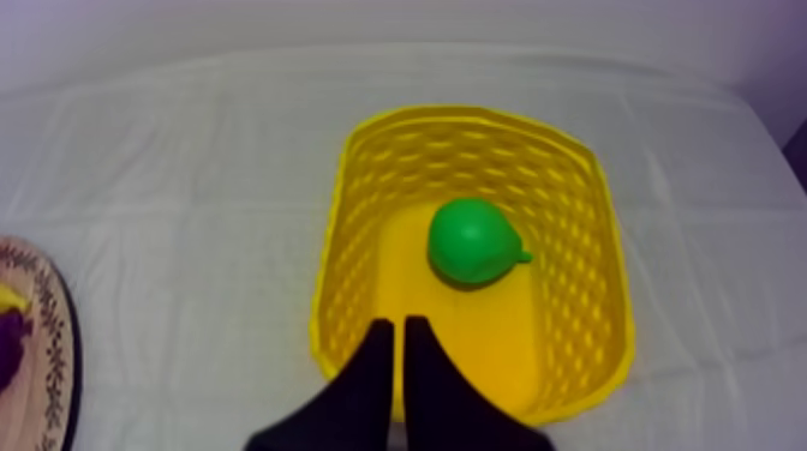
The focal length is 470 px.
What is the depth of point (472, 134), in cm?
33.9
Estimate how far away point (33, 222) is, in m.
0.343
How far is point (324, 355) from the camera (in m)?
0.217
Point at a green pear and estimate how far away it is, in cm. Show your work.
Position in the image: (477, 242)
Edge pixels: (447, 204), (493, 281)
Size in the image = √((493 - 447)² + (281 - 204)²) = 90 px
Real size ≈ 6.8 cm
Depth = focal length × real size / size in the image = 470 × 6.8 / 90 = 35.5 cm
